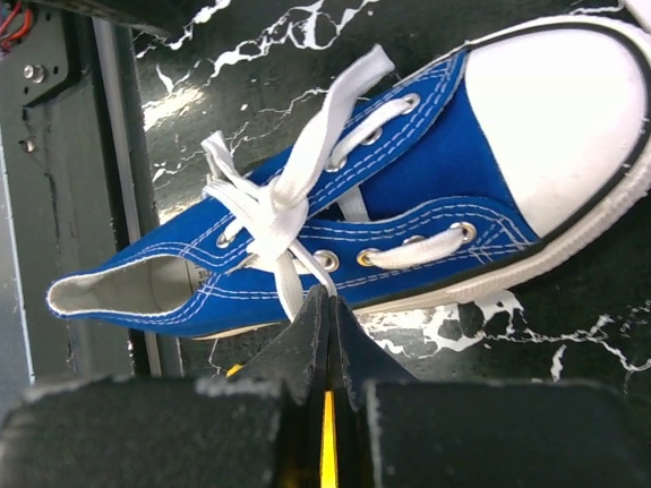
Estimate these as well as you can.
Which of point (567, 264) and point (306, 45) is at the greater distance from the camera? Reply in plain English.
Point (306, 45) is farther.
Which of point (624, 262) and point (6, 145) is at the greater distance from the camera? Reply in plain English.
Point (6, 145) is farther.
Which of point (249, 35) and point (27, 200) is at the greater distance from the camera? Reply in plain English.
Point (27, 200) is farther.
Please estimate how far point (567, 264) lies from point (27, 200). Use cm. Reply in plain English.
Roughly 37.8 centimeters in a straight line.
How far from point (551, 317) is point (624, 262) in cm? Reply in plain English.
approx 3.3 centimeters
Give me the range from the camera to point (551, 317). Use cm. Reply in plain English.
About 17.4 centimeters.
